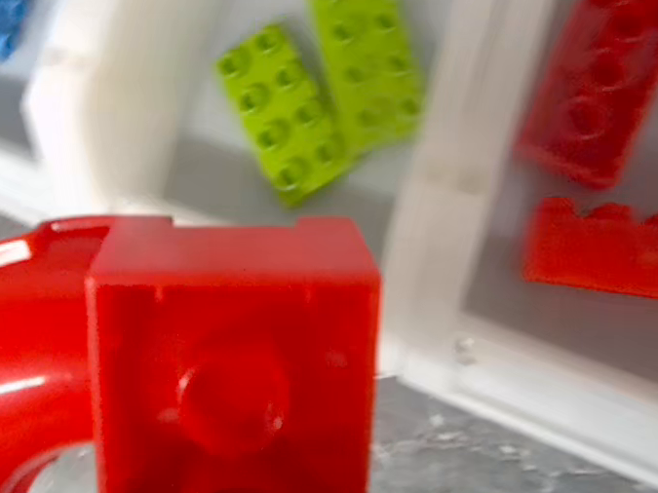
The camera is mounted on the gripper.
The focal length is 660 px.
Query: How far from the camera would you say pixel (434,198) is?
Result: 16.7 cm.
Query: What's the camera-distance offset of pixel (196,74) beyond pixel (618,443)?
Result: 5.5 cm.
Query: Compare the depth of pixel (606,70) and pixel (65,285). Which is farther?
Result: Pixel (606,70).
Query: Tell me the distance from the viewpoint to pixel (362,403).
Result: 7.0 cm.
Query: Taking depth into account, what's the distance between pixel (184,472) and pixel (618,443)?
Result: 16.3 cm.
Query: dist pixel (362,403) to pixel (606,70)?
Result: 17.5 cm.
